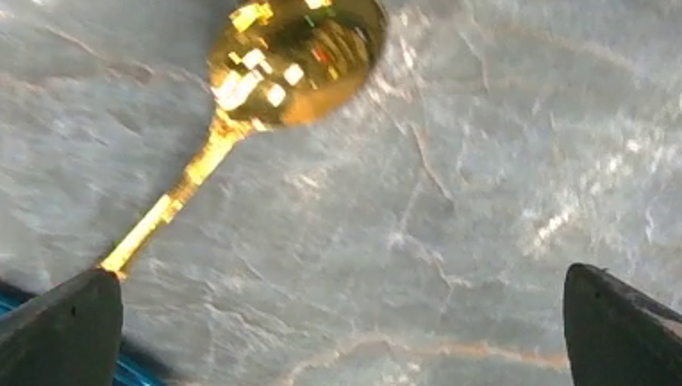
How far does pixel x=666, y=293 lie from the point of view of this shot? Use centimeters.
24.7 cm or so.
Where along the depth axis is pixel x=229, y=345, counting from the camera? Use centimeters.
24.7 cm.
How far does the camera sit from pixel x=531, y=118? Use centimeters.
Close to 20.5 cm.
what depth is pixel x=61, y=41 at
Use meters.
Approximately 0.183 m.
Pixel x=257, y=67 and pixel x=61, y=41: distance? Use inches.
Close to 1.9 in.
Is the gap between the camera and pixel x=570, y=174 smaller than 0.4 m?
Yes
